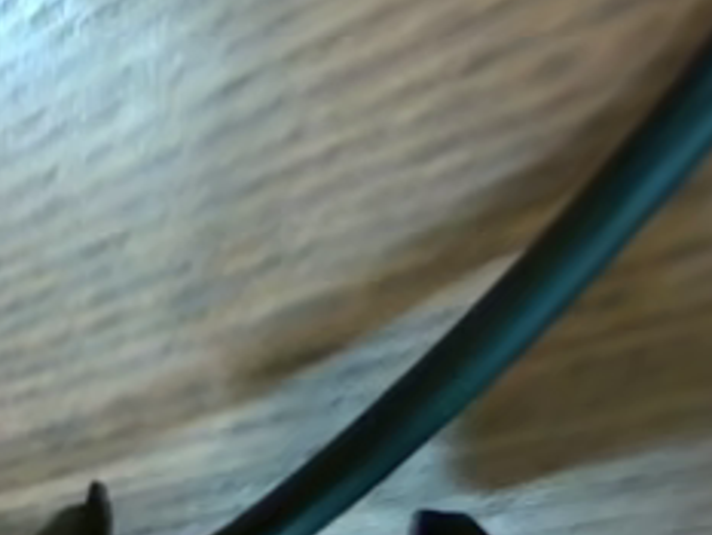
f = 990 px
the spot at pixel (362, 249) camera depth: 96 millimeters
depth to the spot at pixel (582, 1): 80 millimeters
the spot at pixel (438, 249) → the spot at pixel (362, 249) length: 7 millimeters
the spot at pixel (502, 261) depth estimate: 93 millimeters
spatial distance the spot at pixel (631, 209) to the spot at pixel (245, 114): 35 millimeters
